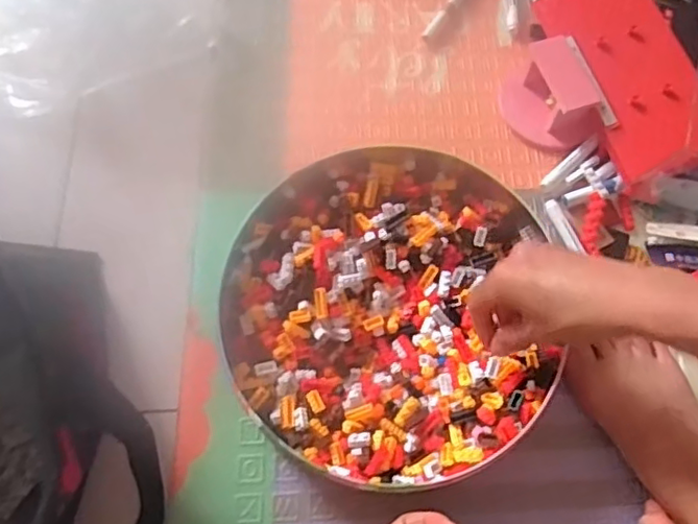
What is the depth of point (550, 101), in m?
0.544
